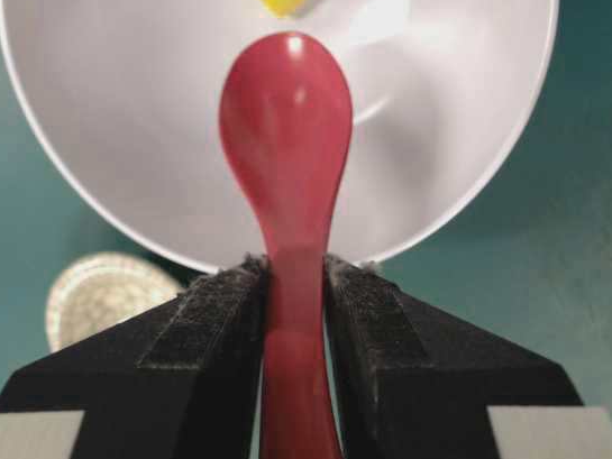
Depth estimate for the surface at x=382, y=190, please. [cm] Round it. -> ~22 cm
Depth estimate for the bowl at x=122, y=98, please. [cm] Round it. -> ~23 cm
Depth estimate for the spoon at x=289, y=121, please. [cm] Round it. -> ~18 cm
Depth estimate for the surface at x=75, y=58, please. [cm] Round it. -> ~22 cm
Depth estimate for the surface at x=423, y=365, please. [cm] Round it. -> ~8 cm
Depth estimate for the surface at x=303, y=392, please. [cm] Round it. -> ~13 cm
